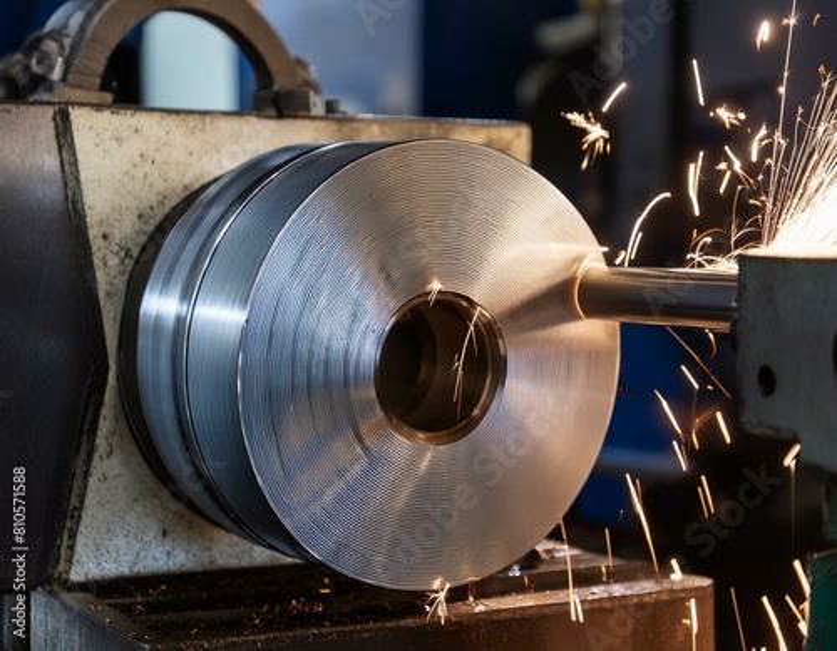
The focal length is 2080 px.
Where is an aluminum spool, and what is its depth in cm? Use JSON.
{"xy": [372, 358], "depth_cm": 91.4}
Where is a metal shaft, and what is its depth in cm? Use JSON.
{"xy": [658, 297], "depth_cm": 92.3}
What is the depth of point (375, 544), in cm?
92.2
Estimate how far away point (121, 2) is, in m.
1.068
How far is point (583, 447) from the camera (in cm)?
98.7
